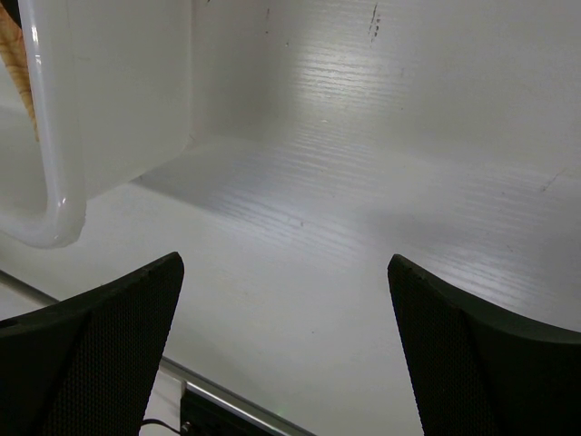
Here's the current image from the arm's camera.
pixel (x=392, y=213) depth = 0.236 metres.
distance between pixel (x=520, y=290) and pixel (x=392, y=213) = 0.090 metres.
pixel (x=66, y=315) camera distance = 0.082 metres.
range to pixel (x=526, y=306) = 0.218 metres.
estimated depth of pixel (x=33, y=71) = 0.150 metres.
